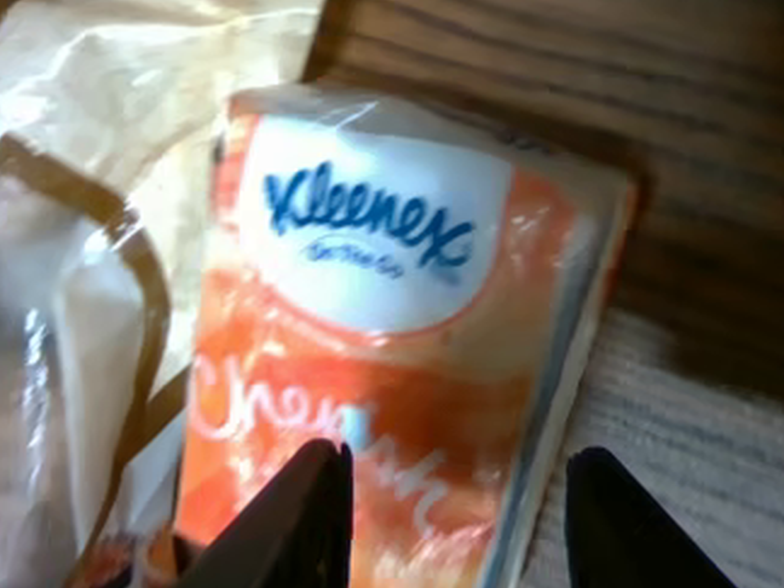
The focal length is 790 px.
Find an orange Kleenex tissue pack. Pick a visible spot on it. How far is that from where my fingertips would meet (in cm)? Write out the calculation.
Where the fingertips would meet: pixel (463, 485), depth ≈ 9.5 cm
Orange Kleenex tissue pack: pixel (414, 240), depth ≈ 9.1 cm
Forward = object depth − fingertip depth = 9.1 − 9.5 = -0.4 cm
Right of the fingertips ≈ -0.6 cm
Down from the fingertips ≈ -3.0 cm
Straight-line distance = √(forward² + right² + down²) = √((-0.4)² + (-0.6)² + (-3.0)²) = 3.1 cm
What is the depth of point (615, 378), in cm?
11.4
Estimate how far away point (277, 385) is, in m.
0.104
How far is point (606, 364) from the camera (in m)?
0.114
